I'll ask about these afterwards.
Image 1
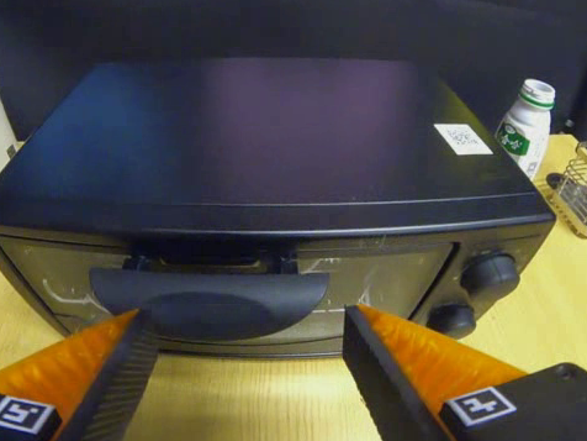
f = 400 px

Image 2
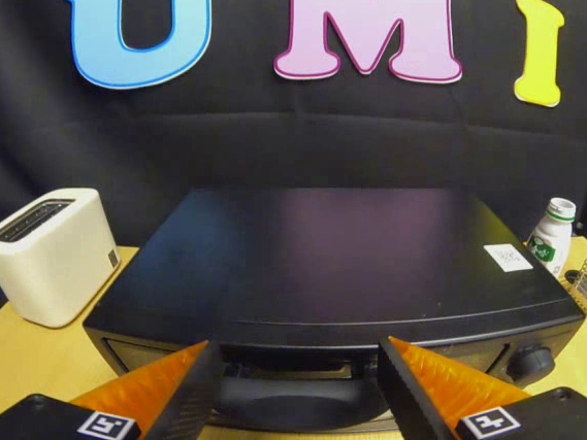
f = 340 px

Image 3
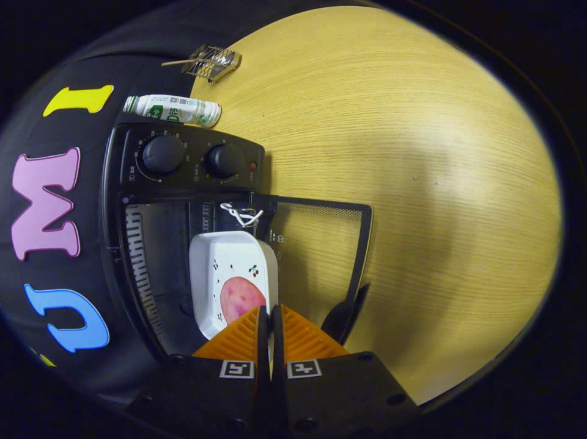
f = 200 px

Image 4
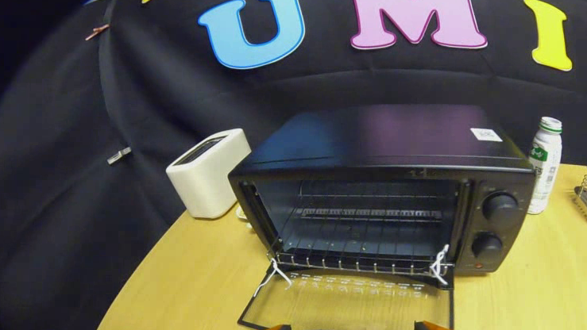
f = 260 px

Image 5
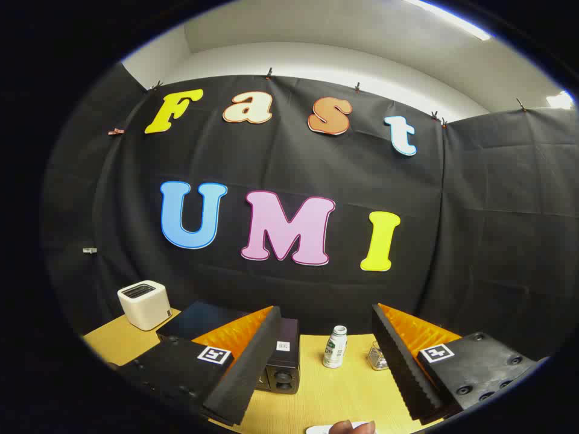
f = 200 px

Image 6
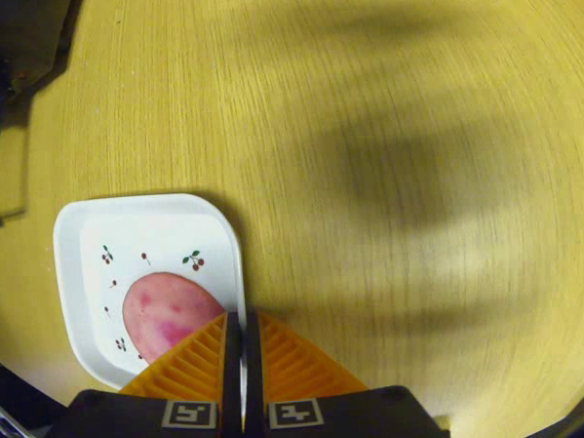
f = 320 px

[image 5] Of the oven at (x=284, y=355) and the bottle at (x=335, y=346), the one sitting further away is the bottle.
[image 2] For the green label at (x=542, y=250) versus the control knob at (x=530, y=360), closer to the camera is the control knob.
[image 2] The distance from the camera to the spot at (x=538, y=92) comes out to 56.4 cm.
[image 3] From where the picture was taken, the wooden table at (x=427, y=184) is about 14.6 cm away.
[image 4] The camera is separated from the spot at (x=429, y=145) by 23.7 cm.
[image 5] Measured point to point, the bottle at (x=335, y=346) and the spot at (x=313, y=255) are 43.6 cm apart.
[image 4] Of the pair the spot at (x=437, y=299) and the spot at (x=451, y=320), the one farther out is the spot at (x=437, y=299).
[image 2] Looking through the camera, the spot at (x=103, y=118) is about 55.4 cm away.
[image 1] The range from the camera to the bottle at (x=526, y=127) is 37.7 cm.
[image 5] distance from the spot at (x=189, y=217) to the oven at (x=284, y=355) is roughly 70.4 cm
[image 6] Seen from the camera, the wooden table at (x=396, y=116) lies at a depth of 13.2 cm.
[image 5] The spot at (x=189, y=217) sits 78.2 cm from the camera.
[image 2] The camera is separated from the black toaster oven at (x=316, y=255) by 23.4 cm.
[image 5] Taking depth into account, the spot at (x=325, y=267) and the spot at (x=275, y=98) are 96.3 cm apart.
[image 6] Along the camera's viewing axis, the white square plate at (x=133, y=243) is 17.9 cm out.
